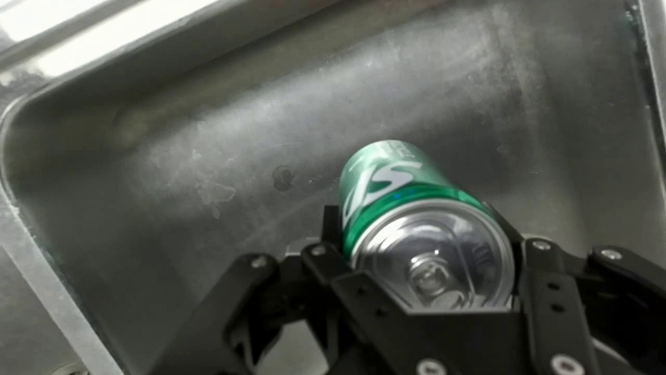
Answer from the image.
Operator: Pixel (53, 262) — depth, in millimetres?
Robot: Somewhere near 241 millimetres.
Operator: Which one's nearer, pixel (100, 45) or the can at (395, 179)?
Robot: Should be the can at (395, 179).
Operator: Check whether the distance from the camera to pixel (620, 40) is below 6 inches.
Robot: no
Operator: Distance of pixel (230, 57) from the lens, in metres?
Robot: That's 0.311 metres.
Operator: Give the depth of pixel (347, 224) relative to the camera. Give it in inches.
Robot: I'd estimate 5.7 inches.
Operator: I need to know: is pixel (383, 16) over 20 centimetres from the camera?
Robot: yes
